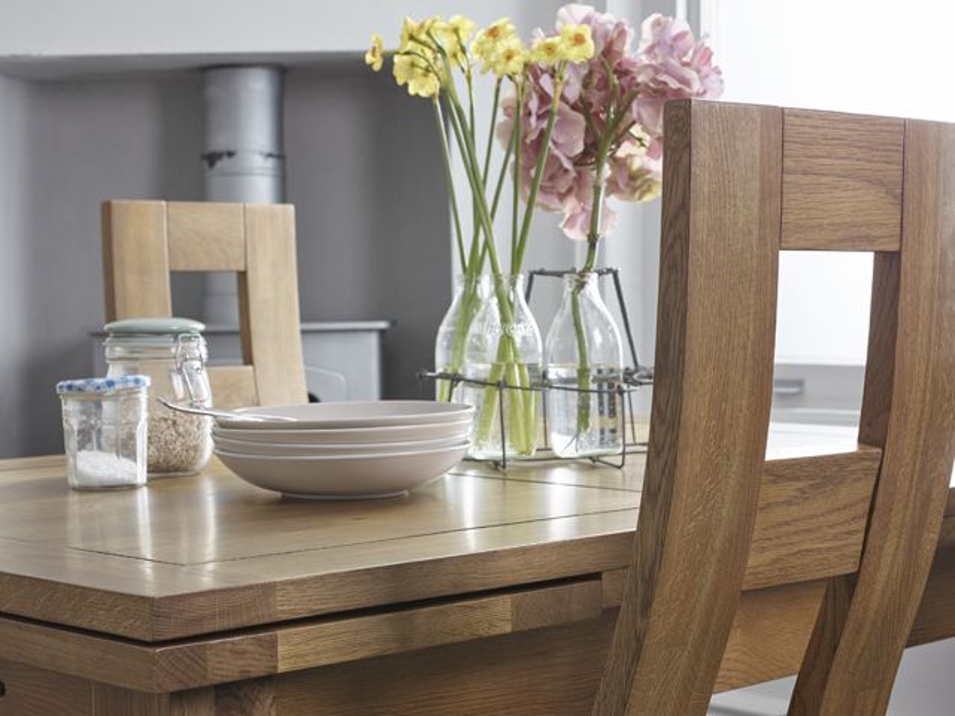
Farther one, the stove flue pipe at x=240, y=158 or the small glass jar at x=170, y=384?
The stove flue pipe
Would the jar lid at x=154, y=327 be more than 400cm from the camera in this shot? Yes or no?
No
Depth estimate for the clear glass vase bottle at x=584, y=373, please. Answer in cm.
~204.0cm
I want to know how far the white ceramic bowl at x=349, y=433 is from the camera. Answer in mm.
~1772mm
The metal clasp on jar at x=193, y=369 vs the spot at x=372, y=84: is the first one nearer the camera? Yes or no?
Yes
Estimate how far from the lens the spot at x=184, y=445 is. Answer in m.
~2.004m
